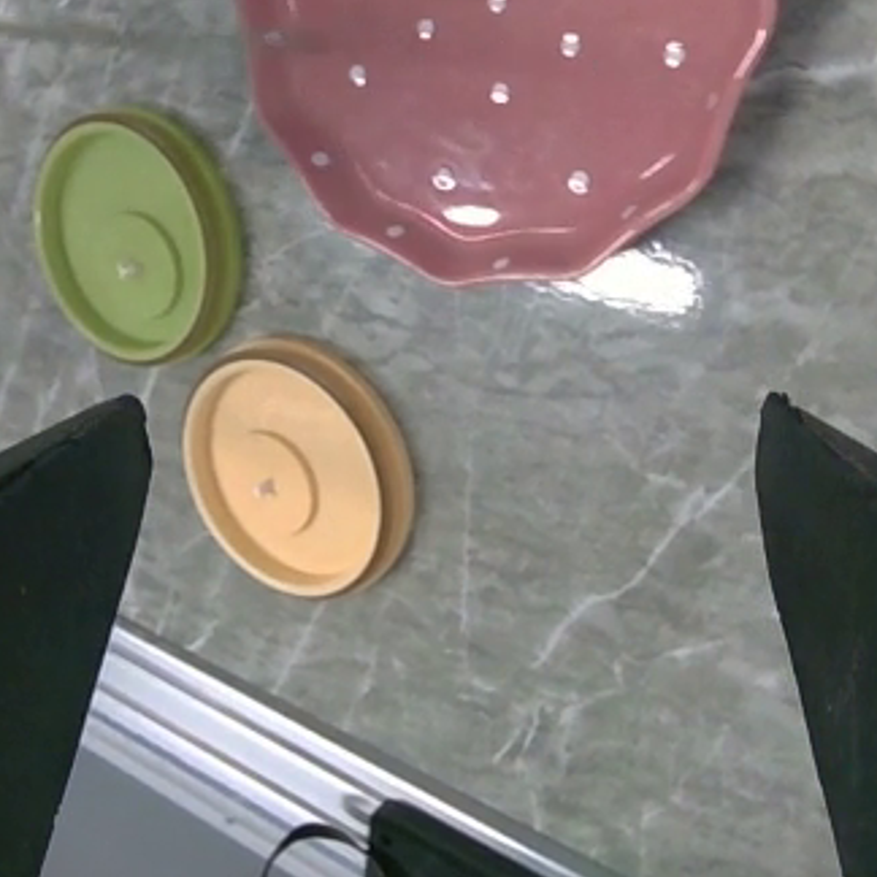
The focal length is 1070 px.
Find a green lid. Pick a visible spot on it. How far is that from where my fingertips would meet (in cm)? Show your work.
Where the fingertips would meet: at (444, 424), depth ≈ 14.9 cm
Green lid: at (133, 209), depth ≈ 45.7 cm
Forward = object depth - fingertip depth = 45.7 - 14.9 = 30.8 cm
Right of the fingertips ≈ -14.5 cm
Down from the fingertips ≈ -5.4 cm
Distance = √(forward² + right² + down²) = √(30.8² + (-14.5)² + (-5.4)²) = 34.5 cm
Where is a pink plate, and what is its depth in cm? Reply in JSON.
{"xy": [507, 6], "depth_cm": 34.9}
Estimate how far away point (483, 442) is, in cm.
40.6
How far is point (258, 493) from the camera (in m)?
0.446
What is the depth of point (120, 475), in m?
0.138
